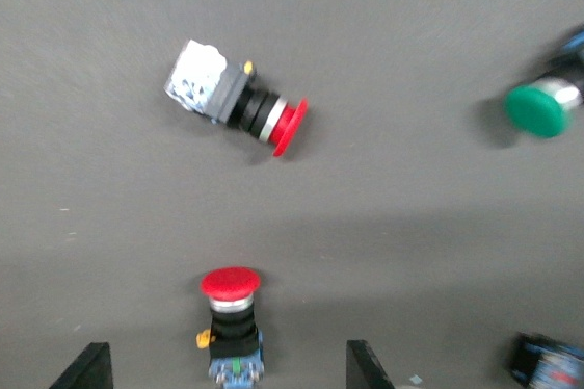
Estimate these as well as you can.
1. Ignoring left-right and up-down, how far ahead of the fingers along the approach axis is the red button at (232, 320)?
For the fingertips to be even with the red button at (232, 320), the arm must advance 3.6in.
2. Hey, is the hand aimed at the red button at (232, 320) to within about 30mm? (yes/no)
Yes
